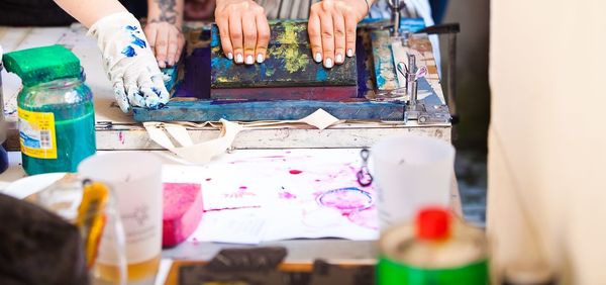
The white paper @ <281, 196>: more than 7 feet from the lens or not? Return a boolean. False
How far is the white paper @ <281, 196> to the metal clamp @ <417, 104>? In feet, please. 0.9 feet
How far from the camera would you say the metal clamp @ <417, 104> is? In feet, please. 5.9 feet
